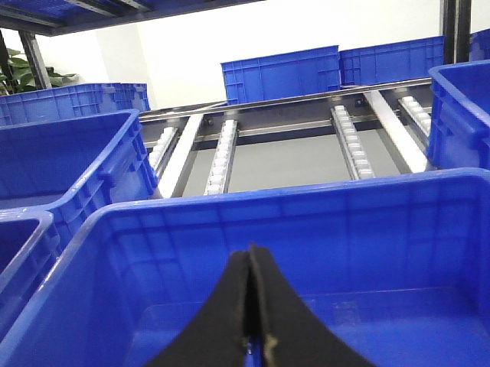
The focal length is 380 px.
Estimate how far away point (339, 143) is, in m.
0.951
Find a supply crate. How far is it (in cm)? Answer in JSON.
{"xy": [66, 168], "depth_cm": 79.3}
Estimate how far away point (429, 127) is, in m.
0.842
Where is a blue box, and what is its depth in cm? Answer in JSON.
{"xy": [406, 60], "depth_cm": 164.7}
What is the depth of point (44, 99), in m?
1.491
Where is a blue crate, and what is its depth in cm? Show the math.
Pixel: (308, 72)
Opposite edges: (225, 84), (338, 67)
Size in the image = √((338 − 225)² + (84 − 67)²) = 114 px
Real size ≈ 41.9 cm
Distance = focal length × real size ÷ size in the image = 380 × 41.9 ÷ 114 = 139.7 cm
